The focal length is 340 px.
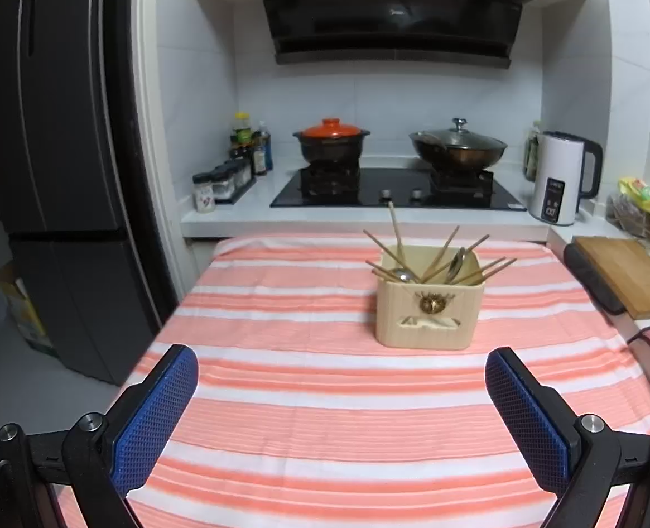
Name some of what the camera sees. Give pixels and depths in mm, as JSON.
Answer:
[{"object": "striped cloth", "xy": [321, 440], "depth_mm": 397}]

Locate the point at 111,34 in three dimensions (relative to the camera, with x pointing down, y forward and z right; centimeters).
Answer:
(-57.4, 60.7, -55.5)

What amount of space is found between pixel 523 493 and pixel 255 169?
1284 millimetres

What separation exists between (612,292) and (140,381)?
86.0 cm

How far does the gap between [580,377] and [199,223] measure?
0.953m

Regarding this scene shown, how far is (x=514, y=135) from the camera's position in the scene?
3.931 ft

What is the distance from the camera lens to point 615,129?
68.8 centimetres

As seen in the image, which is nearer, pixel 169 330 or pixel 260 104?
pixel 169 330

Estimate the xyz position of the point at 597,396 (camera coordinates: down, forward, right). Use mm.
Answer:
(209, 373, 411)

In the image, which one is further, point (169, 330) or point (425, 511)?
point (169, 330)

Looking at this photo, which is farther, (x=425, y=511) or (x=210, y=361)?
(x=210, y=361)

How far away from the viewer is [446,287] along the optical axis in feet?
1.523

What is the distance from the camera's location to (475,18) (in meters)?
0.865

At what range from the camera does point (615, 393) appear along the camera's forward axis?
365 millimetres

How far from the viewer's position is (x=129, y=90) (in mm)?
683

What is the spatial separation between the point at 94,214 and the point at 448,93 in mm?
1344

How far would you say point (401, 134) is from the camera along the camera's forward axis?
1.285 meters

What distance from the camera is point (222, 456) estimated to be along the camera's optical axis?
37.2 cm
